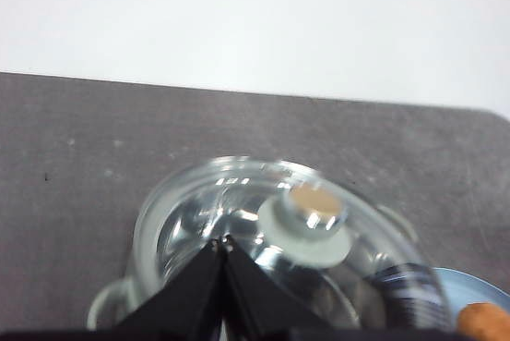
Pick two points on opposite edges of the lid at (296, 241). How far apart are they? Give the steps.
Actual size ≈ 23.4 cm
Opposite edges: (140, 217), (424, 262)
Size in the image = √((424 − 140)² + (262 − 217)²) = 288 px
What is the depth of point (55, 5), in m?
0.686
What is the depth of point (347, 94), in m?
0.934
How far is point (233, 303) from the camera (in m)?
0.098
